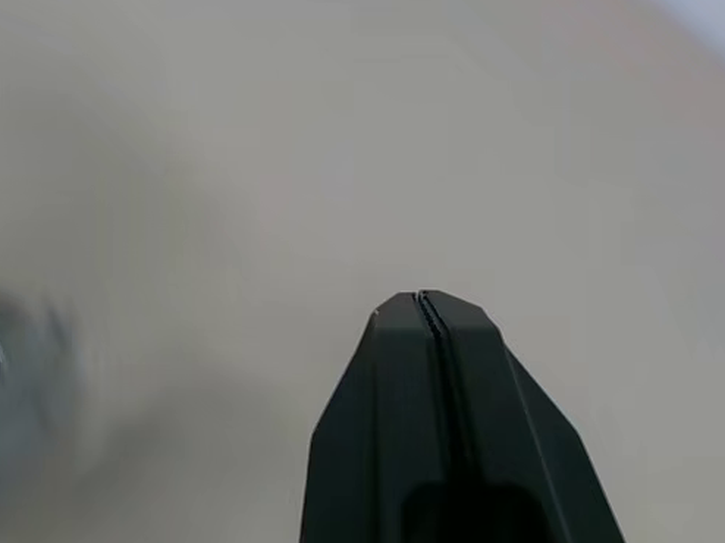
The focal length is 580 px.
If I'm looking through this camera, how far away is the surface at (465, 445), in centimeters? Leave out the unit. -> 6.2
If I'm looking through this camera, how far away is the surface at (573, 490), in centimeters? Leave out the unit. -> 6.2
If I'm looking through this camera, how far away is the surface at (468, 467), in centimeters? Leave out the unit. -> 6.1
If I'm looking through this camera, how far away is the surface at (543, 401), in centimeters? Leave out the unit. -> 6.9
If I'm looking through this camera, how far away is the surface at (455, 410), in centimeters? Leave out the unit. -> 6.5
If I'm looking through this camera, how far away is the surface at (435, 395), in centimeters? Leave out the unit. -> 6.8
